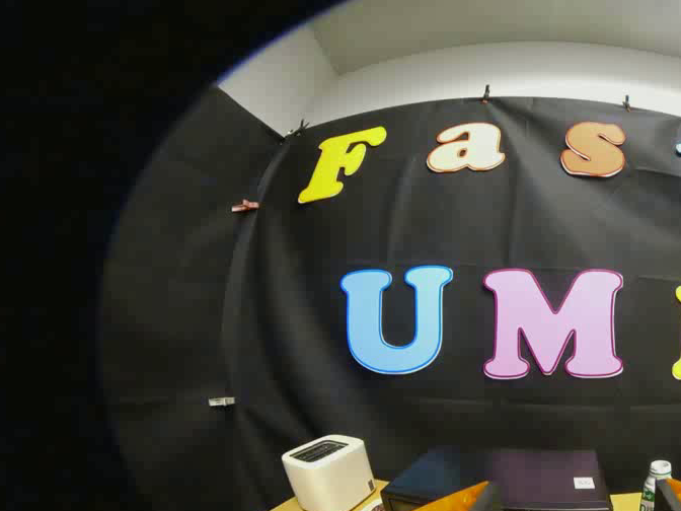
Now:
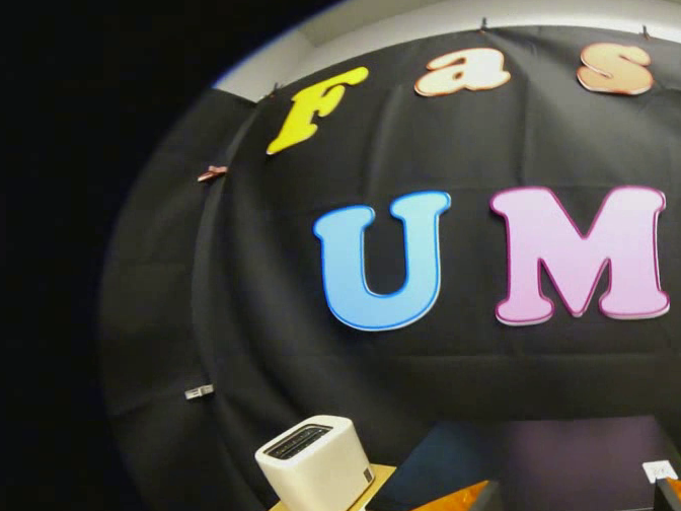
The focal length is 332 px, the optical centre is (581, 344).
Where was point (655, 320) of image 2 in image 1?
[611, 380]
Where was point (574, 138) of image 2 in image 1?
[553, 225]
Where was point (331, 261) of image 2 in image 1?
[354, 313]
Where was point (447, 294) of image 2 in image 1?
[446, 350]
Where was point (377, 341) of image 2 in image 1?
[388, 382]
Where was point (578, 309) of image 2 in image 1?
[548, 369]
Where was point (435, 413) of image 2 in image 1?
[429, 443]
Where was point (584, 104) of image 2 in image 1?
[564, 187]
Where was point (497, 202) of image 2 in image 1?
[488, 279]
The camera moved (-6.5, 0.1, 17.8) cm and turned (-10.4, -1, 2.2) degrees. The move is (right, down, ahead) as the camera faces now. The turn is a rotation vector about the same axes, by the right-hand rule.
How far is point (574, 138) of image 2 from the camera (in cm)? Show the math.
In image 1: (553, 225)
Lens distortion: too large to triangulate
Depth ≈ 61.1 cm
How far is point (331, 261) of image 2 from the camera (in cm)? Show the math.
In image 1: (354, 313)
Lens distortion: too large to triangulate
Depth ≈ 55.6 cm
